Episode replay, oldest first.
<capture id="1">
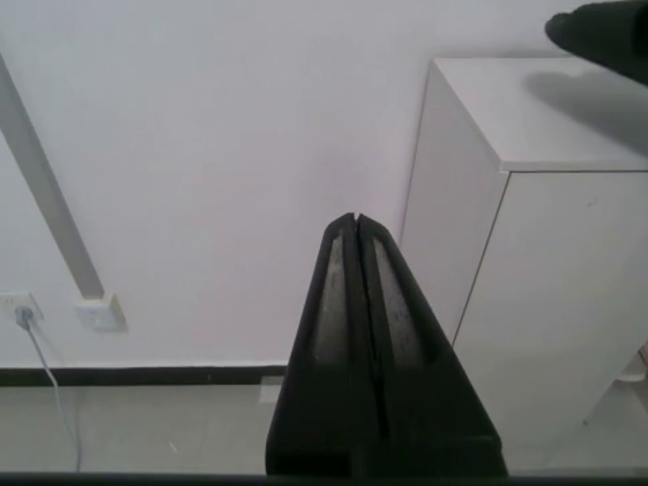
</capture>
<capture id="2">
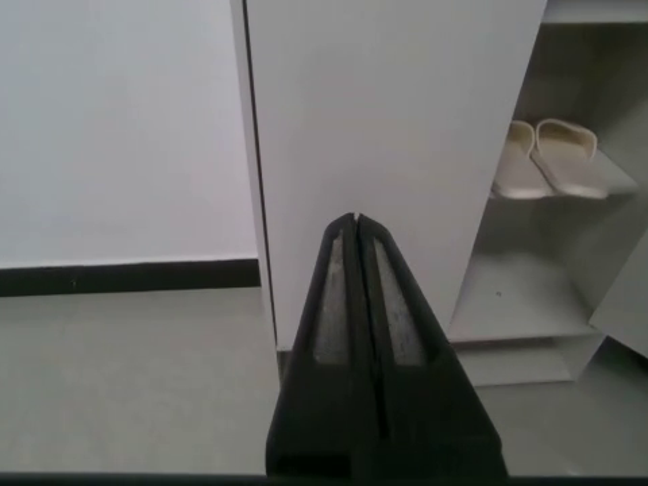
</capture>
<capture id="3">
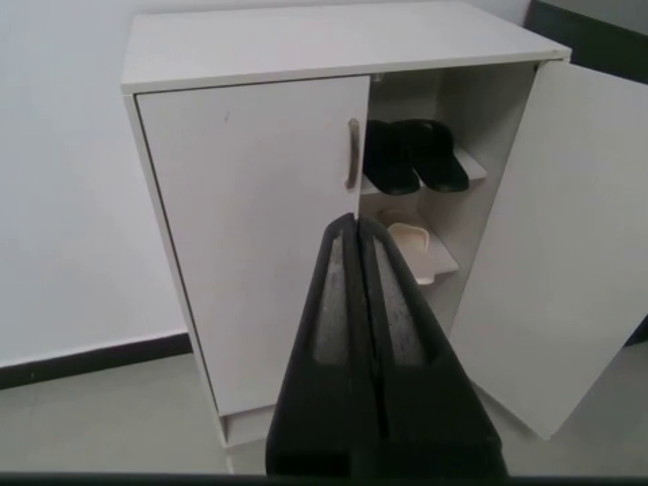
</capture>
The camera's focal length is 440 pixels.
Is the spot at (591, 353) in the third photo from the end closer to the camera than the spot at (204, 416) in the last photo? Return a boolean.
True
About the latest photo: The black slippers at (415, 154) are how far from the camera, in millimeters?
About 737 millimetres.
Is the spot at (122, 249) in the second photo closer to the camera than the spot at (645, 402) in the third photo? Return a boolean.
True
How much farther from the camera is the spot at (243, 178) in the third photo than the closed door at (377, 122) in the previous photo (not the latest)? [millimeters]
98 millimetres.
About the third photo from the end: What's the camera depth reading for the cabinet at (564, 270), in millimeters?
About 447 millimetres.
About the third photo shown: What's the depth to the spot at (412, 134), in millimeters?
About 762 millimetres.
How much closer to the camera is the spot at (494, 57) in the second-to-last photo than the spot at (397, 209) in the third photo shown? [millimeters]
606 millimetres.
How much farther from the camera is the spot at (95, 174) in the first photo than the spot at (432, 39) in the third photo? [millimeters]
147 millimetres.
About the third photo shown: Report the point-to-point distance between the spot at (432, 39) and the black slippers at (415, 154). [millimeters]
About 221 millimetres.
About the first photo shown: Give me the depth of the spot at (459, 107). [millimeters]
About 473 millimetres.
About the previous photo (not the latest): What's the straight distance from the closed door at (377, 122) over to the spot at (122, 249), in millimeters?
About 627 millimetres.
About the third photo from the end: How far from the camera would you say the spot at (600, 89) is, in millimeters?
About 490 millimetres.
